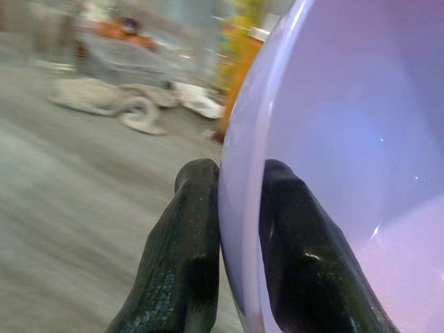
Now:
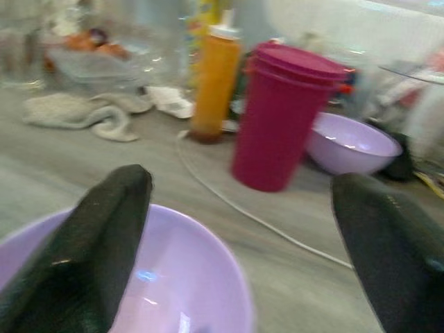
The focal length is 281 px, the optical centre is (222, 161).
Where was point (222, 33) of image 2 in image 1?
[264, 36]
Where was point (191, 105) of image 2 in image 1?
[216, 105]
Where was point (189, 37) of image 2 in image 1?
[221, 38]
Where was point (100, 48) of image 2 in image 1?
[132, 39]
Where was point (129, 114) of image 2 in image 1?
[158, 107]
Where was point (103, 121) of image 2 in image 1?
[131, 111]
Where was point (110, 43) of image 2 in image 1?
[142, 34]
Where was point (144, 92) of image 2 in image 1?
[171, 87]
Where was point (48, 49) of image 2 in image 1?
[82, 33]
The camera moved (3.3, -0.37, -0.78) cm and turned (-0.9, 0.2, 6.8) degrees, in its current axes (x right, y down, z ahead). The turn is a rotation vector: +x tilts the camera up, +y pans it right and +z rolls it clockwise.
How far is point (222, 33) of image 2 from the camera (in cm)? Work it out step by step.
Same point in image 1: (264, 36)
Lens distortion: small
Corrected for the turn = (264, 36) rotated by (0.9, -0.2, -6.8) degrees = (248, 27)
Parallax in x = 248 - 222 = 26 px
Pixels from centre = 248 - 222 = 26 px
Depth = (focal length * move right - pixels from centre * move ahead) / parallax = (281 * 3.3 - 26 * (-0.78)) / 26 = (927.3 - (-20.28)) / 26 = 947.58 / 26 = 36.4 cm
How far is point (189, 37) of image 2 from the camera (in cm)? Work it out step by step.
Same point in image 1: (221, 38)
Lens distortion: small
Corrected for the turn = (221, 38) rotated by (0.9, -0.2, -6.8) degrees = (205, 34)
Parallax in x = 205 - 189 = 16 px
Pixels from centre = 205 - 222 = -17 px
Depth = (focal length * move right - pixels from centre * move ahead) / parallax = (281 * 3.3 - (-17) * (-0.78)) / 16 = (927.3 - 13.26) / 16 = 914.04 / 16 = 57.1 cm
